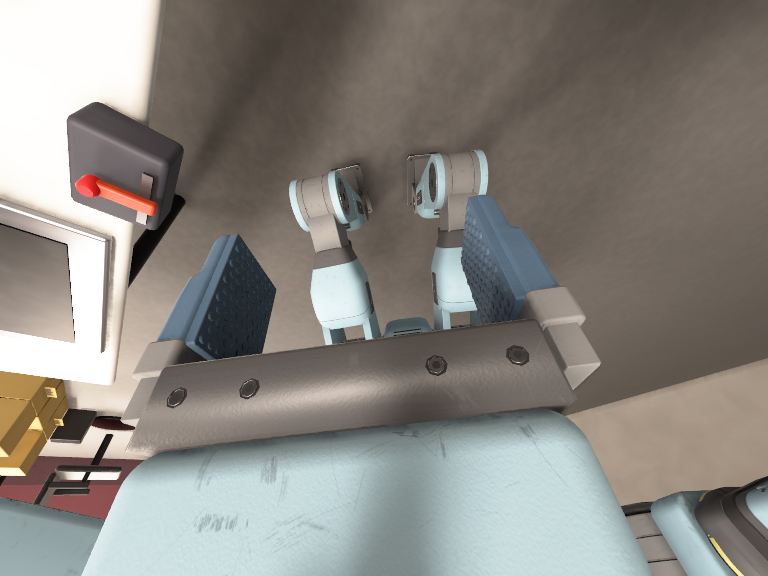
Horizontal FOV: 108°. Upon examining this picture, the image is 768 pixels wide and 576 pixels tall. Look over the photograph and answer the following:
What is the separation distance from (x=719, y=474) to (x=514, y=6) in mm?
4877

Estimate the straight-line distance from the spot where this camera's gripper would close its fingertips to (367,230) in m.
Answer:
1.278

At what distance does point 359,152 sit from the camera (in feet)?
3.570

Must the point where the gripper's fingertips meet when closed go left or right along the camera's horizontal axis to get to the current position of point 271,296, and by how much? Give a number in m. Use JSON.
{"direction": "left", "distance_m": 0.045}

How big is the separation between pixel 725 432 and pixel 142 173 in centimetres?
523.0

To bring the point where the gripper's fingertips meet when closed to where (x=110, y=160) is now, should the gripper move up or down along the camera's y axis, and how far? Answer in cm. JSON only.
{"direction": "up", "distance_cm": 12.4}

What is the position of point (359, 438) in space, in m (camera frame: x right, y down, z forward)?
(-0.005, 0.030, 0.056)

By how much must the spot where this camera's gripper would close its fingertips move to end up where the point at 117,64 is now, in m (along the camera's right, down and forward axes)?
(-0.267, -0.215, 0.164)

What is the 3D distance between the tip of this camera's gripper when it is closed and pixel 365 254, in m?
1.381

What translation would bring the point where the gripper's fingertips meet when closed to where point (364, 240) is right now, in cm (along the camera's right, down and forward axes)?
(-8.7, -22.2, 129.5)

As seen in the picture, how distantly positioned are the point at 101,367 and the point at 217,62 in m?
0.949

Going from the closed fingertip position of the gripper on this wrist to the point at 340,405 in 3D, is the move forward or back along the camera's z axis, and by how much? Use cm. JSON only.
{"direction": "back", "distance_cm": 7.0}

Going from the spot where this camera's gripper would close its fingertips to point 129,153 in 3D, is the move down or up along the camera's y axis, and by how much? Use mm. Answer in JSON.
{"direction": "up", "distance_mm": 130}

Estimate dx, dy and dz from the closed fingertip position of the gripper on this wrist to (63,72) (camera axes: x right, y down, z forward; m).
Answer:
(-0.325, -0.208, 0.166)

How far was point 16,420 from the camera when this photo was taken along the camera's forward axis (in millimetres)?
1830

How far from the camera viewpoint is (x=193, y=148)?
1.037 m

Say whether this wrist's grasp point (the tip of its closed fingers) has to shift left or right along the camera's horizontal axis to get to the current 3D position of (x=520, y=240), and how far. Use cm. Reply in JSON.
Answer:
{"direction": "right", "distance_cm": 5.6}

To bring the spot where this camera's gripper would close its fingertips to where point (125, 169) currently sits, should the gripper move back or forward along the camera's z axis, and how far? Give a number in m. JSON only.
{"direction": "forward", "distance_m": 0.192}

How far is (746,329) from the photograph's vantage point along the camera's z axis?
249.6 cm

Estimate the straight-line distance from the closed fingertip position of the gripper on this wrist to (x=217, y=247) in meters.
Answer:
0.058
